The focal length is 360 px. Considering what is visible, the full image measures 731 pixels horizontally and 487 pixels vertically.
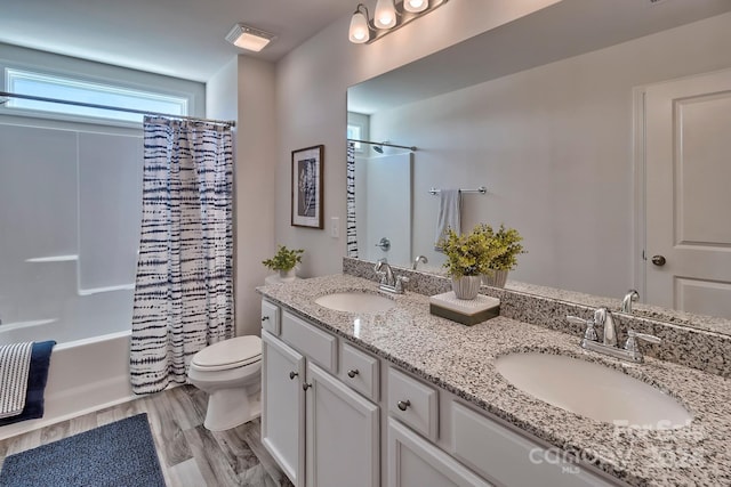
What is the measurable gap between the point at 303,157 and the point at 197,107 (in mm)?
1420

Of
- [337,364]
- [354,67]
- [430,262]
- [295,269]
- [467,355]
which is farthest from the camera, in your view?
[295,269]

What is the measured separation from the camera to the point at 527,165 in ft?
4.26

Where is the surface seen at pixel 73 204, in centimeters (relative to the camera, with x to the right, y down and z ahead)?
(-215, -29, 266)

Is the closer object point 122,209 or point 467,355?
point 467,355

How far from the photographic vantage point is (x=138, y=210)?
9.54 feet

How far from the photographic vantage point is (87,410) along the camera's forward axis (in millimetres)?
2248

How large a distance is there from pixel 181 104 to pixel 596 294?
11.0ft

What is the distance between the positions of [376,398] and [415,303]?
1.65 feet

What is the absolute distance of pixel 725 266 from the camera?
3.04 feet

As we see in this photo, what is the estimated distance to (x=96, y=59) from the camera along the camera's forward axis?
267 centimetres

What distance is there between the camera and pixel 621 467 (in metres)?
0.56

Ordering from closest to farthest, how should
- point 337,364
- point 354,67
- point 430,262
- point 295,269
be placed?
point 337,364, point 430,262, point 354,67, point 295,269

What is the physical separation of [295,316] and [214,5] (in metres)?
1.72

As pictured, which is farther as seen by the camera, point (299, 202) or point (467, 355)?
point (299, 202)

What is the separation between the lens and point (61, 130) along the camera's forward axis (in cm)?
258

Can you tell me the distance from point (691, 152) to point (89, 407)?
10.4ft

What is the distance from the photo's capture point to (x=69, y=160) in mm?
2617

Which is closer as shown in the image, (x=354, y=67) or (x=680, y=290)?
(x=680, y=290)

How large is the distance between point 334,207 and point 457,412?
5.11ft

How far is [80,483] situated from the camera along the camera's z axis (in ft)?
5.43

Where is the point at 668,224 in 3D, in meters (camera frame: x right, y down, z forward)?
(0.84, -0.05, 1.01)

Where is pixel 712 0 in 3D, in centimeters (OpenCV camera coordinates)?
(89, -62, 93)
